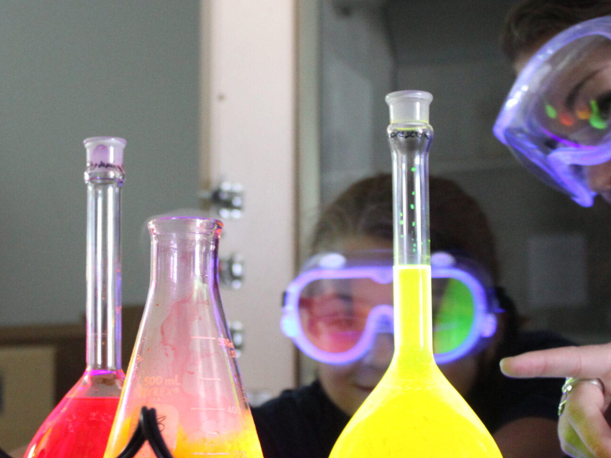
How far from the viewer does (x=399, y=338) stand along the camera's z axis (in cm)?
57

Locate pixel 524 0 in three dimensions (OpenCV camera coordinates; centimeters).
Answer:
(31, -33, 147)

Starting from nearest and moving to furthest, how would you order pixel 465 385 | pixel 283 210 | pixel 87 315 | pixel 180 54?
pixel 87 315, pixel 465 385, pixel 283 210, pixel 180 54

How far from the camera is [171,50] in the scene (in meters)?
3.03

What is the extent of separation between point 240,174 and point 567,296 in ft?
3.00

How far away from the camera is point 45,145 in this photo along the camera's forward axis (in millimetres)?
3153

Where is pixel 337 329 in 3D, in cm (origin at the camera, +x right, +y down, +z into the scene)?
(5, 17, 167)

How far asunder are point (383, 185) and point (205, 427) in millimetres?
1124

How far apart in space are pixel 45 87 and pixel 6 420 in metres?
1.11

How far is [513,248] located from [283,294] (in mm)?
715

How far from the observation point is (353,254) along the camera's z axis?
68.7 inches

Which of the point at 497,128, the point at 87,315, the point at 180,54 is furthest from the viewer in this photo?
the point at 180,54

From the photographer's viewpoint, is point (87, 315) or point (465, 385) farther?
point (465, 385)

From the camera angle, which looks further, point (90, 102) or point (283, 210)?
point (90, 102)

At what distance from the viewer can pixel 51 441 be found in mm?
616

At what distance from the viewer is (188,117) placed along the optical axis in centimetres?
299

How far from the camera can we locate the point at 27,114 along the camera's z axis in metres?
3.17

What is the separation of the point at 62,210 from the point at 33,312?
0.33 m

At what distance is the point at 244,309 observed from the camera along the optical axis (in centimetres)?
208

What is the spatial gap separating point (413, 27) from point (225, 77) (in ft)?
2.43

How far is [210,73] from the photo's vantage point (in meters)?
2.05

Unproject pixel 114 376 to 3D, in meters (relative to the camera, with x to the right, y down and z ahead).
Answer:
(-0.13, 0.10, 0.65)

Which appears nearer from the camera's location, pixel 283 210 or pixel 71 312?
pixel 283 210
